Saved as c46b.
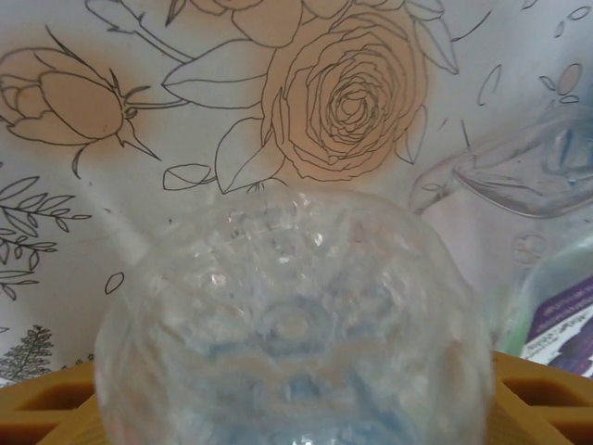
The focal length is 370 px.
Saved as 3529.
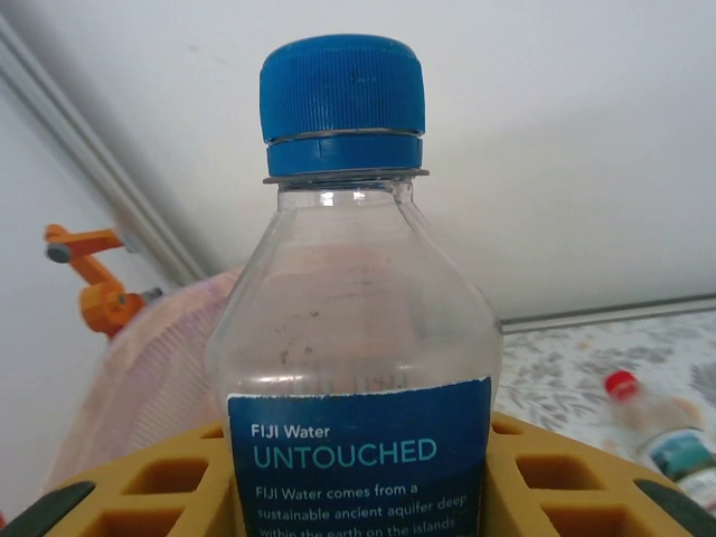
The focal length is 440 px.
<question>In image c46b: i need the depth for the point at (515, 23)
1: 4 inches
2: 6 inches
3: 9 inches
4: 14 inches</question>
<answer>1</answer>
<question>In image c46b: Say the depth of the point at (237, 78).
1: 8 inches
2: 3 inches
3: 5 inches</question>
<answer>2</answer>
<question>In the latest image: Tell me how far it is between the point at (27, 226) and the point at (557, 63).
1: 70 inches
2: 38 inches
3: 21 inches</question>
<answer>3</answer>
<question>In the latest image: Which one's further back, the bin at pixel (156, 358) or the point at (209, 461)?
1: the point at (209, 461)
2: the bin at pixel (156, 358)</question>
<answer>2</answer>
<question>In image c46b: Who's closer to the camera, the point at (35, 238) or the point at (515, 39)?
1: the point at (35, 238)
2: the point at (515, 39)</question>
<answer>1</answer>
